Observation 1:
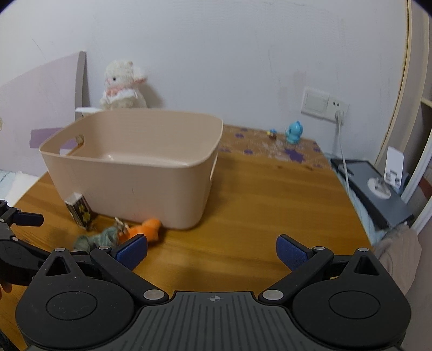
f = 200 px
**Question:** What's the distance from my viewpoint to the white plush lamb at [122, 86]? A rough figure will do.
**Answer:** approximately 49 cm

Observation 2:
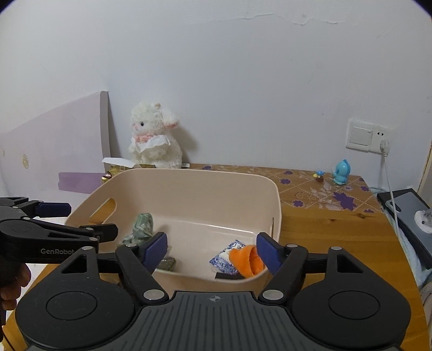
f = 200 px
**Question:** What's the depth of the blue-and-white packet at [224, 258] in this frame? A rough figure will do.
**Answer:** approximately 29 cm

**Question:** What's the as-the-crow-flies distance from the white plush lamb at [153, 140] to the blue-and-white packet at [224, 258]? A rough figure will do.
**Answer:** approximately 36 cm

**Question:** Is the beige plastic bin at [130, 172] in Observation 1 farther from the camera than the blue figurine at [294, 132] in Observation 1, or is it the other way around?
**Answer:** the blue figurine

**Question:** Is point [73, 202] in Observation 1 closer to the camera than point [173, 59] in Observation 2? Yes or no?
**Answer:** yes

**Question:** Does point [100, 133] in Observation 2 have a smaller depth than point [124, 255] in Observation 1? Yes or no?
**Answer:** no

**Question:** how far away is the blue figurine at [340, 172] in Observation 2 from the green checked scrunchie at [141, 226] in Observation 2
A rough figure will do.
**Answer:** approximately 50 cm

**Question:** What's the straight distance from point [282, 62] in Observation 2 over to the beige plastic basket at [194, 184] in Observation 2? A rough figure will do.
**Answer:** approximately 39 cm

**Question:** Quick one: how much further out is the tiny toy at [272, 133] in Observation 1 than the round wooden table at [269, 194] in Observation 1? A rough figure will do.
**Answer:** approximately 20 cm

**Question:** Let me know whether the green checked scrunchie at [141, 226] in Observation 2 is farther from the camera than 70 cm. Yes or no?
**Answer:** no

